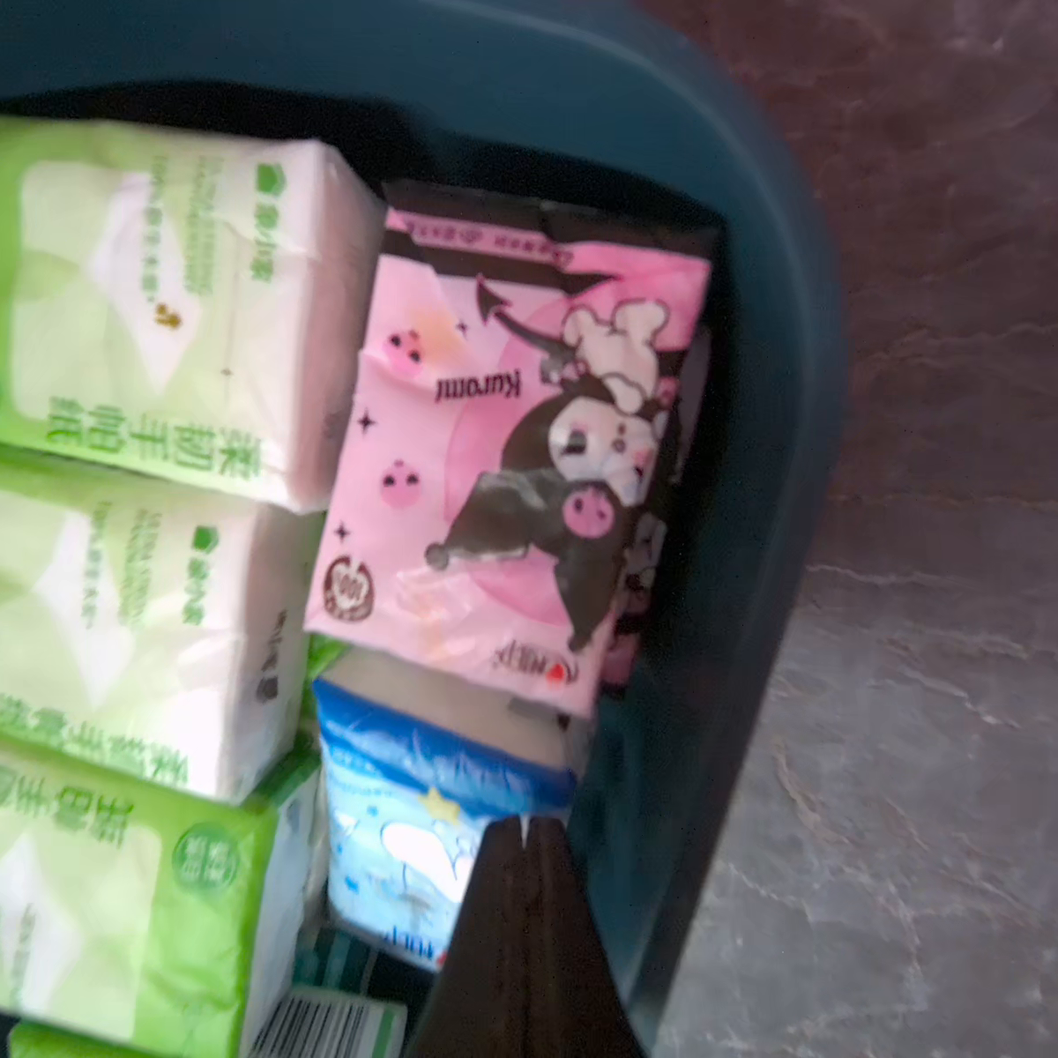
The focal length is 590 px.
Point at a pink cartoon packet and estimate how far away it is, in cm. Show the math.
Pixel: (533, 302)
Opposite edges: (352, 417), (654, 474)
Apparent size = √((654 - 352)² + (474 - 417)²) = 307 px
Actual size ≈ 4.7 cm
Depth = focal length × actual size / apparent size = 590 × 4.7 / 307 = 9.0 cm
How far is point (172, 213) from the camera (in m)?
0.090
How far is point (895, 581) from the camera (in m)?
0.138
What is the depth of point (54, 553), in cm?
10.2
